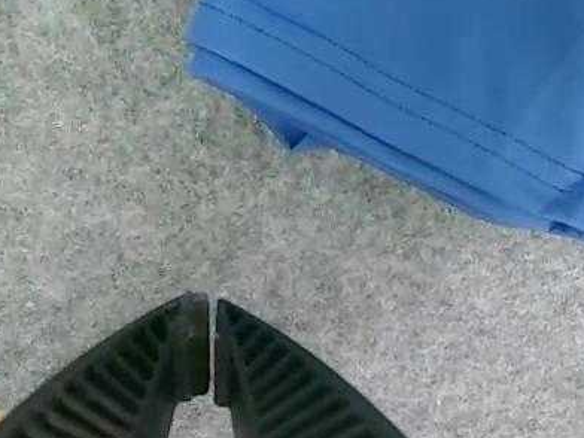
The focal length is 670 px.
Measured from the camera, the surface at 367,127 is 0.188 meters away.
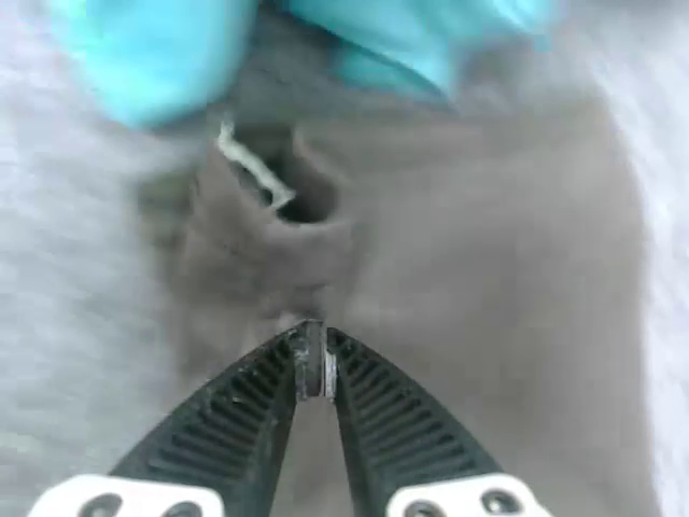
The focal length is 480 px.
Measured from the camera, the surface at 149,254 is 0.149 meters away.
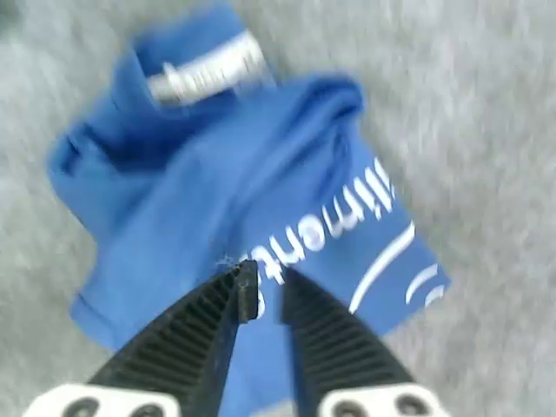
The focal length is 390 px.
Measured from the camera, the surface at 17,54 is 0.165 meters away.
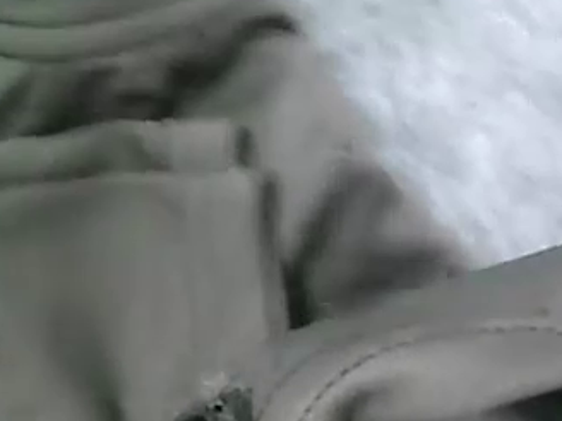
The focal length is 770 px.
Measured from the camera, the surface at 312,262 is 0.185 meters away.
